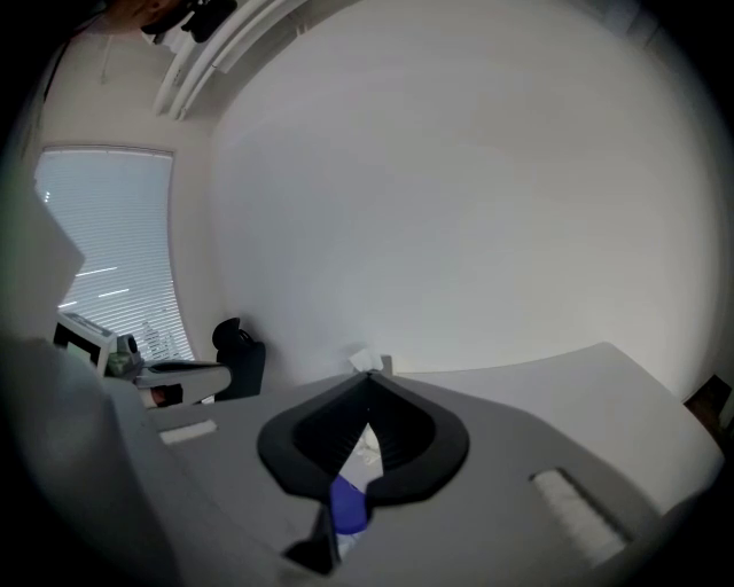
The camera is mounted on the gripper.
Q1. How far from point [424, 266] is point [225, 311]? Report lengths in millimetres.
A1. They're about 1167 millimetres apart.

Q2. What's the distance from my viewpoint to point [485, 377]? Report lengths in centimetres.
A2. Somewhere near 35.4 centimetres.

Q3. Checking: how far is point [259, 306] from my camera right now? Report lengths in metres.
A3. Roughly 0.722 metres from the viewpoint.

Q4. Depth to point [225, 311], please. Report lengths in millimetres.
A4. Maybe 887 millimetres.

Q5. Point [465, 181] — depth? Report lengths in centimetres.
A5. That's 33.2 centimetres.

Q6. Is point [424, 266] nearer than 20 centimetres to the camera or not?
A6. no

